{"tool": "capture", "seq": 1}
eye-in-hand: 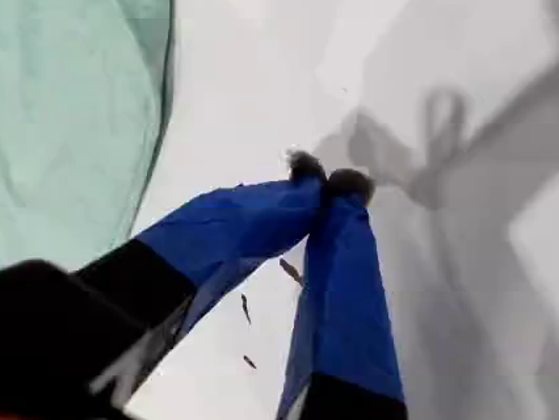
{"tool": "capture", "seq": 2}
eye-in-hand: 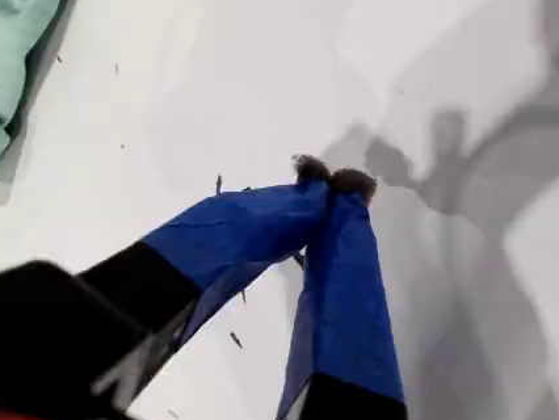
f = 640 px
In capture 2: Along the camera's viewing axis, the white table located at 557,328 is 184 millimeters out.
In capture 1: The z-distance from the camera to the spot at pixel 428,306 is 206 millimeters.
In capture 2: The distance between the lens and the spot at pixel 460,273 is 199 millimeters.
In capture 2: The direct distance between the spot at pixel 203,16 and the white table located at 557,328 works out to 165 millimeters.
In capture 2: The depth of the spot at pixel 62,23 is 298 millimeters.
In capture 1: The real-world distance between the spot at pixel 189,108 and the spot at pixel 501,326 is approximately 144 millimeters.
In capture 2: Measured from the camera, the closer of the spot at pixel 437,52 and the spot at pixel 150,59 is the spot at pixel 437,52.
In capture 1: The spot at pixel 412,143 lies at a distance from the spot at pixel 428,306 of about 53 millimeters.
